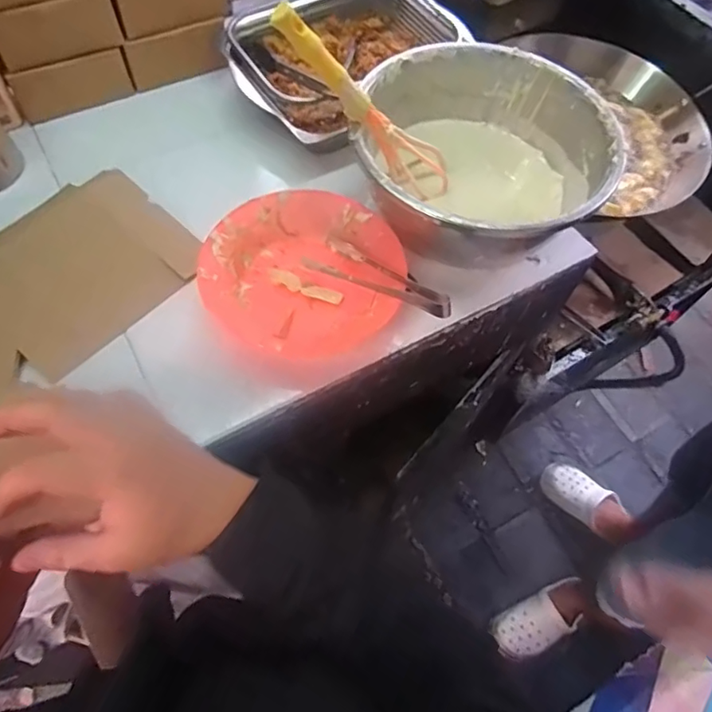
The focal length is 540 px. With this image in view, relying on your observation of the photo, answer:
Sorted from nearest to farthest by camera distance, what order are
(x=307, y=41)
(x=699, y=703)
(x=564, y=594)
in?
(x=307, y=41), (x=699, y=703), (x=564, y=594)

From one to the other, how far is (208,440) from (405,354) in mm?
226

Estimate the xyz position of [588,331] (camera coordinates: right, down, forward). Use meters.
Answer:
(0.418, -0.044, 0.969)

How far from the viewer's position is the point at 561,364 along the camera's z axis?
3.082 ft

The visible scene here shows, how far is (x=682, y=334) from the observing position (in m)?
1.951

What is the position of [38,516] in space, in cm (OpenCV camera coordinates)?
(-17.8, 9.0, 30.2)

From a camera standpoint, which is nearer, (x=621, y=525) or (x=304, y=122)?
(x=304, y=122)

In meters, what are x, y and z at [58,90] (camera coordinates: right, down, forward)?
(-0.391, -0.349, 0.708)

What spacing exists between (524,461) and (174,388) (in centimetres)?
129.2

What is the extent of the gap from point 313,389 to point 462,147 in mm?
366

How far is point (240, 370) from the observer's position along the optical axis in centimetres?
53.0

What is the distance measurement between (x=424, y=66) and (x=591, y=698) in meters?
1.040

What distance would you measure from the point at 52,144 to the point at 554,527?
1.450 meters

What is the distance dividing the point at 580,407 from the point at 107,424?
160.6 centimetres

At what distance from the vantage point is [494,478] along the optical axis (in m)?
1.505

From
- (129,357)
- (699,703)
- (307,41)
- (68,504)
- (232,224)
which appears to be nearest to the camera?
(68,504)

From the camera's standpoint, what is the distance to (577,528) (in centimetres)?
145.8

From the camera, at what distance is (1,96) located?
0.680 metres

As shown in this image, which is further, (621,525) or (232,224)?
(621,525)

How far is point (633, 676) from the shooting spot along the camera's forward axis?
0.937 m

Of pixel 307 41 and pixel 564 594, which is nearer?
pixel 307 41

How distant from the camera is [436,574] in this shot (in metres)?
1.390

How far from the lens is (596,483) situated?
151.8 centimetres
